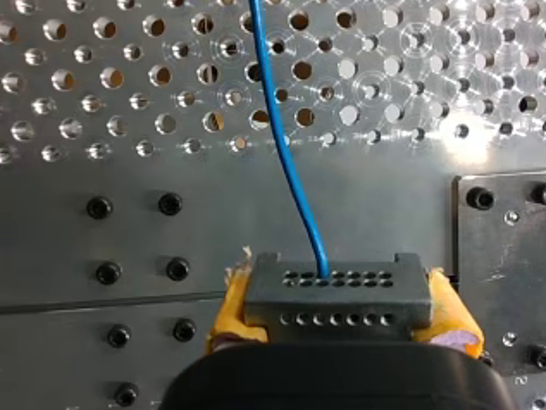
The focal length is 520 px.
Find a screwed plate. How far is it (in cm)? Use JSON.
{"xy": [508, 262], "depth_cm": 24.5}
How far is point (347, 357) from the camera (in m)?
0.081
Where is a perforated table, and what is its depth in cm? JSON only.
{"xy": [66, 81], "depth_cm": 21.9}
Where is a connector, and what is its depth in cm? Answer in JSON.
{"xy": [338, 295], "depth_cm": 11.3}
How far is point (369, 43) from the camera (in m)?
0.226
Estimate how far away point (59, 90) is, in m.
0.219
